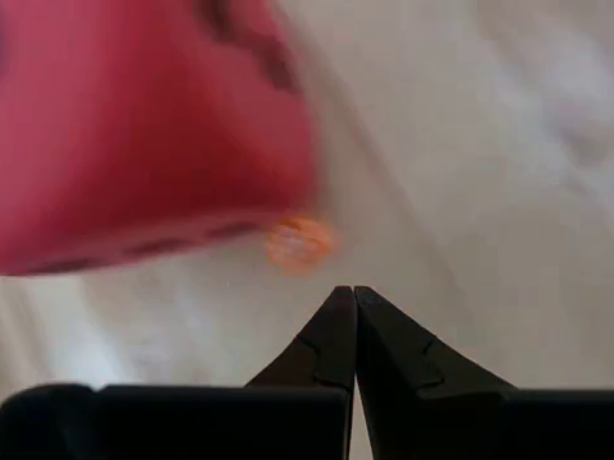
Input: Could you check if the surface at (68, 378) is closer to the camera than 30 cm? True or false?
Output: true
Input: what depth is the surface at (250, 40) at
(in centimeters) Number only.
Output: 11.3
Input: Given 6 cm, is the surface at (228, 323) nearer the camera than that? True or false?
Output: false
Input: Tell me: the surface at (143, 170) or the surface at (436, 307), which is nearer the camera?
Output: surface at (143, 170)
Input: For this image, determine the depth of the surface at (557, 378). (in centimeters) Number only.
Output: 11.3
